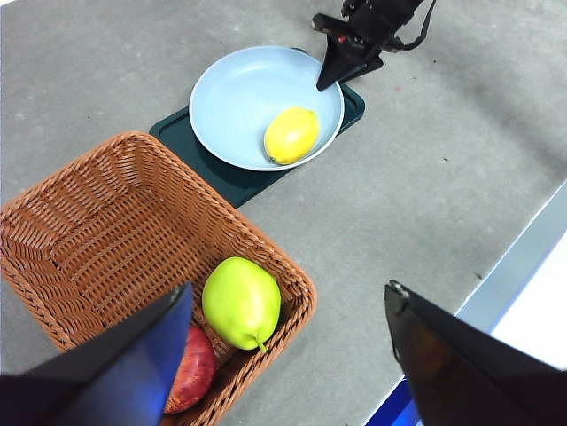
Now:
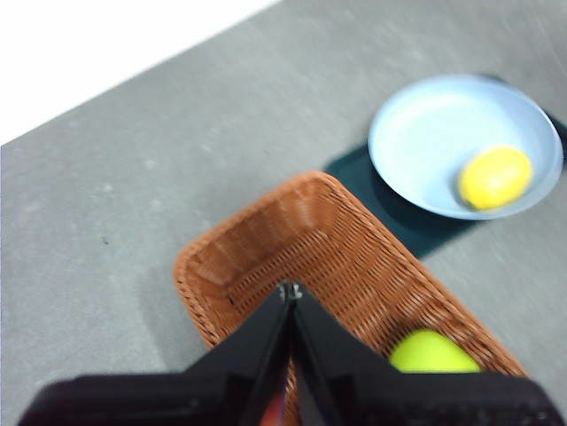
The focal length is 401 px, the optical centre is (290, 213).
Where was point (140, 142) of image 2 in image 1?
out of view
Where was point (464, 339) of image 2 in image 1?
[264, 260]
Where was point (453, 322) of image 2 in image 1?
[255, 248]
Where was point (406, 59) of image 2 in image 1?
[225, 30]
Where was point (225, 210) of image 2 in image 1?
[44, 177]
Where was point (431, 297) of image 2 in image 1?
[238, 231]
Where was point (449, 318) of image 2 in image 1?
[252, 245]
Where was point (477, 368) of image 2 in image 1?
[273, 282]
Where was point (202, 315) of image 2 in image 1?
[16, 275]
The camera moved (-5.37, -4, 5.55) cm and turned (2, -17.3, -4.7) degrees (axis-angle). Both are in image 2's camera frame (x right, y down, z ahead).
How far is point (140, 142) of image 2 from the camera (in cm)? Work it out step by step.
Match in image 1: out of view, so can't triangulate
Estimated depth ~ 59.7 cm
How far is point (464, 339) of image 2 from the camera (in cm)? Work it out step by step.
Match in image 1: (264, 260)
Lens distortion: small
With the camera's turn undone = (264, 260) rotated by (-2, 17.3, 4.7) degrees = (382, 278)
Parallax in x = 382 - 464 = -82 px
Pixels from centre = 382 - 290 = 92 px
Depth = (focal length * move right - pixels from centre * move ahead) / parallax = (401 * (-5.37) - 92 * 5.55) / (-82) = (-2153.37 - 510.6) / (-82) = -2663.97 / (-82) = 32.5 cm
